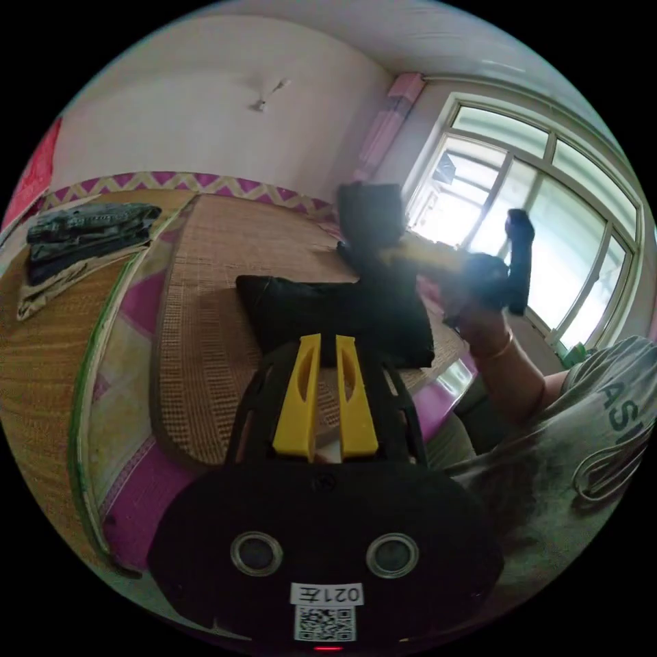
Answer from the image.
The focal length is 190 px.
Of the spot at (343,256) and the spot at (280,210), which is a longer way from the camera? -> spot at (280,210)
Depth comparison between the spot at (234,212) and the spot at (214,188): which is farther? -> spot at (214,188)
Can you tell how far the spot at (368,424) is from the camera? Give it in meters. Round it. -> 0.07
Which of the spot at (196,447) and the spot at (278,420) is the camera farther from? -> spot at (196,447)
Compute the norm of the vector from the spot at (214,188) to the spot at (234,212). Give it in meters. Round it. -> 0.78
